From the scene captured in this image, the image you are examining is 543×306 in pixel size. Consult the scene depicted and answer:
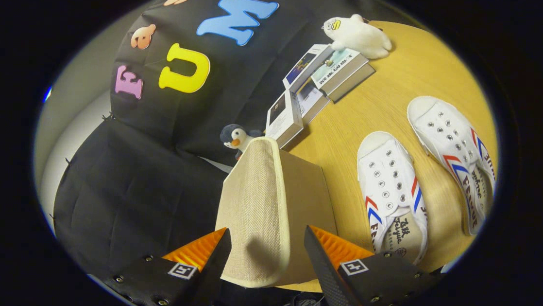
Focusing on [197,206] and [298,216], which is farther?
[197,206]

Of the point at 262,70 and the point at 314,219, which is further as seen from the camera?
the point at 262,70

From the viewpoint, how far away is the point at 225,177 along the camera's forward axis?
1.191 metres

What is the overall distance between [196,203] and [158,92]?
0.886 meters

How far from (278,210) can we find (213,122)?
95.7 cm

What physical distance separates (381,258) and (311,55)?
621mm

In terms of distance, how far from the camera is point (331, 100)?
42.4cm

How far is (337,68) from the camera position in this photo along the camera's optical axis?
1.065 ft

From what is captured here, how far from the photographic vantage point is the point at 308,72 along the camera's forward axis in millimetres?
443

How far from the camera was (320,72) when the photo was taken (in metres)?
0.398

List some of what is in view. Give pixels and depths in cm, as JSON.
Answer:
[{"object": "beige fabric storage box", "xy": [266, 205], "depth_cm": 17.7}, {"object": "table", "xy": [364, 112], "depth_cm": 30.0}]

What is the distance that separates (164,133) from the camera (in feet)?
3.374

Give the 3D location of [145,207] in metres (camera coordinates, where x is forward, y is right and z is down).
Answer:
(0.670, -0.747, 0.347)

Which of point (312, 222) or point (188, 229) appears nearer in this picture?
point (312, 222)

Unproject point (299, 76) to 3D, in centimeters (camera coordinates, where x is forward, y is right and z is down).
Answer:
(45.7, 9.1, -28.5)

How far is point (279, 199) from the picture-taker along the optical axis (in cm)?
17.8

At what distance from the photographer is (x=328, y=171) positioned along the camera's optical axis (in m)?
0.334

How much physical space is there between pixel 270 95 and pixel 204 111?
427 millimetres
